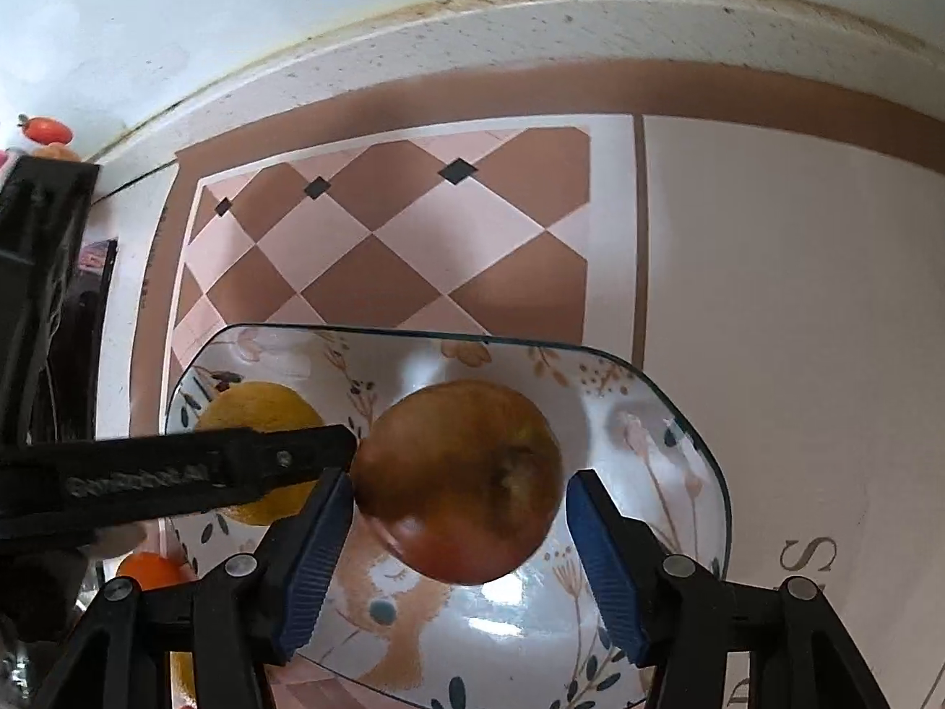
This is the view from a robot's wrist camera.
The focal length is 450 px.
Input: If the photo were cut vertically halfway between the brownish apple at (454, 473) and the lemon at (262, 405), would the lemon be on the right or left piece?
Output: left
Input: To crop the brownish apple out of this picture while leaving the lemon in, which edge, right or left, should the crop come from?
Output: right
